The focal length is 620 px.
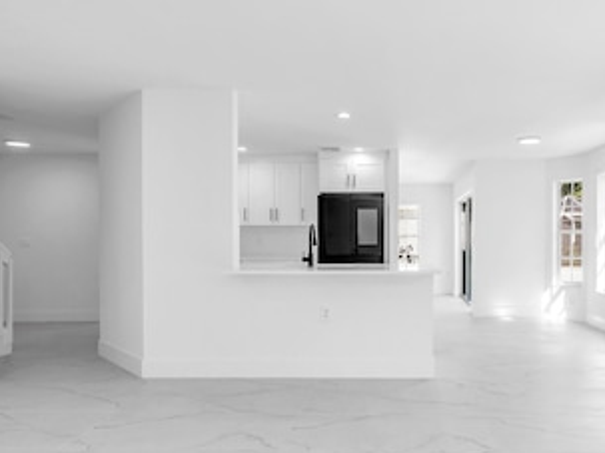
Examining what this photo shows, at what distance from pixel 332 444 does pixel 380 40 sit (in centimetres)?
237

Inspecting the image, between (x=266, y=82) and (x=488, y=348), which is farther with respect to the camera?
(x=488, y=348)

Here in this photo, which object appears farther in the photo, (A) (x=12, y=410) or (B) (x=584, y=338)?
(B) (x=584, y=338)

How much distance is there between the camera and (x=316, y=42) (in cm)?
389

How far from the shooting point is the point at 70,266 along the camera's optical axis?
29.5 ft

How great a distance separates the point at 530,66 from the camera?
4.12m

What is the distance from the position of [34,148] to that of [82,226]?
3.81 ft

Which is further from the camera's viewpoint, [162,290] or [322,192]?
[322,192]

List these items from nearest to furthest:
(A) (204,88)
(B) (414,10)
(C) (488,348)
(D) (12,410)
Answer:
(B) (414,10)
(D) (12,410)
(A) (204,88)
(C) (488,348)

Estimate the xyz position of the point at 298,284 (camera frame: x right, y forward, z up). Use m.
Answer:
(-0.01, 5.17, -0.48)

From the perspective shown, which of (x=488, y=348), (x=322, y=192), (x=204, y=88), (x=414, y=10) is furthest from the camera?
(x=322, y=192)

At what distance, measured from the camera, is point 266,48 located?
4063 millimetres

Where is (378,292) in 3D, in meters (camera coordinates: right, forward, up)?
(0.65, 5.11, -0.55)

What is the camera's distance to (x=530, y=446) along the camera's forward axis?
317cm

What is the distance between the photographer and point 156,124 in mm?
5276

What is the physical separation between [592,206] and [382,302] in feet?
13.8

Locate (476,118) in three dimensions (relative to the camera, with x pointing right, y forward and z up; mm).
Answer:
(1706, 5919, 1050)

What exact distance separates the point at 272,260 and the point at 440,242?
4.51 metres

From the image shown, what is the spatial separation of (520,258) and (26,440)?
682 cm

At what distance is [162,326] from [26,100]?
2.28 meters

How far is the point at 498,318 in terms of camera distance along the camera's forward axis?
8.50 metres

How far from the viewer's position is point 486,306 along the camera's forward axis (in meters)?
8.68

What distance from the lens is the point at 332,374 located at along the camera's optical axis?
5.12 m
